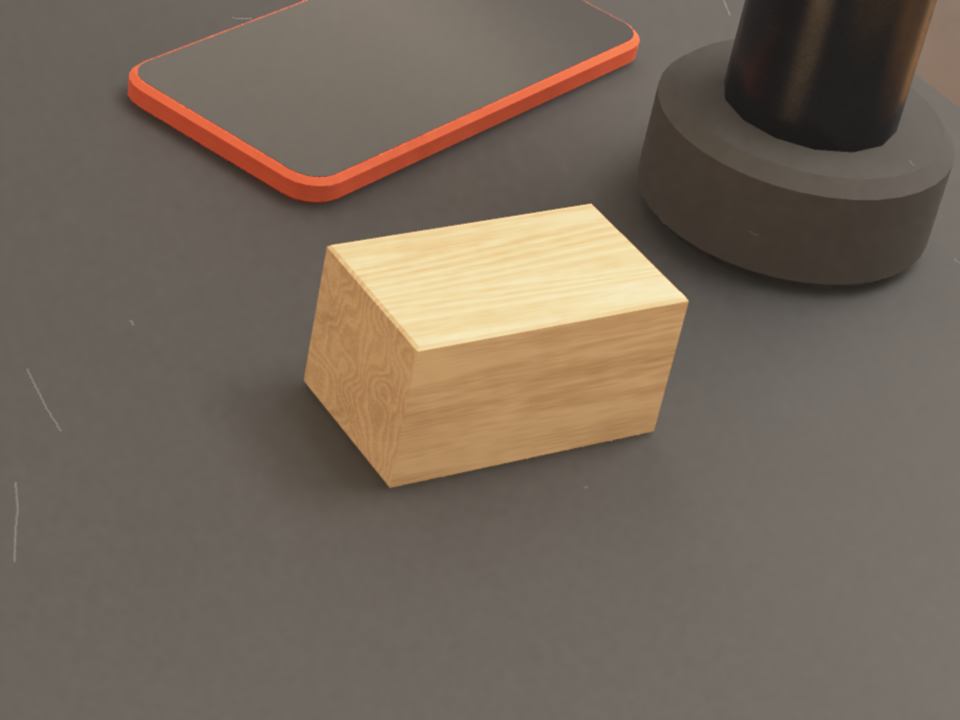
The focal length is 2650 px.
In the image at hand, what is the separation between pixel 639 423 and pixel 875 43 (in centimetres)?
12.7

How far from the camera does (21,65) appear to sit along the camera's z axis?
0.740 metres

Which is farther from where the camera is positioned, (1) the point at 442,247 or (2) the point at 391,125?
(2) the point at 391,125

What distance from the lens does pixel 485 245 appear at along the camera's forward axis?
0.629 metres

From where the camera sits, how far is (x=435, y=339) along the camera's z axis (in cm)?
59.2

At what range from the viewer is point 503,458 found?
62.4 cm

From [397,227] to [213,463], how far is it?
0.398 feet

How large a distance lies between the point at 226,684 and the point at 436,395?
9.0 centimetres

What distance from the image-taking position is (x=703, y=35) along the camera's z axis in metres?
0.831

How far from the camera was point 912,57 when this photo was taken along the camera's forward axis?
27.75 inches

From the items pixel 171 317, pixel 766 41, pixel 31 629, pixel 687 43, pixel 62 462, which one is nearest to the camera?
pixel 31 629

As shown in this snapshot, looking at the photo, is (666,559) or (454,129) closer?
(666,559)

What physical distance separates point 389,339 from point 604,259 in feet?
0.210

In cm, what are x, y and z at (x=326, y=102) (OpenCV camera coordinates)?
(-4.3, -7.2, 73.7)

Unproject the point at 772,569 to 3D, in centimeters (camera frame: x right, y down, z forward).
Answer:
(6.8, 4.8, 61.2)

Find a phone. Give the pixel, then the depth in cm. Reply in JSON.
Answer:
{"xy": [372, 82], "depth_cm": 75.1}

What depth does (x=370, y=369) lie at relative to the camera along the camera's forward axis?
23.96 inches

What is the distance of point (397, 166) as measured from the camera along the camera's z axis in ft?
2.380
